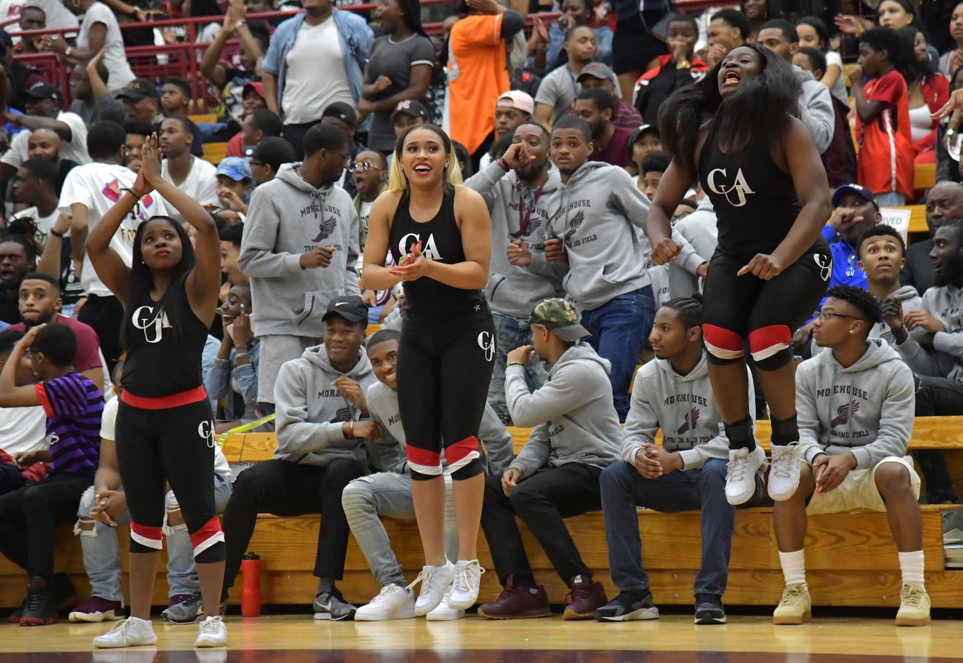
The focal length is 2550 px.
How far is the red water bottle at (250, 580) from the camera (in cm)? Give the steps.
Endpoints: (250, 552), (250, 617)
True size ~ 31.8 cm
Size in the image = 617 - 552 = 65 px
Distance from the camera = focal length * true size / size in the image = 2550 * 31.8 / 65 = 1247.5 cm
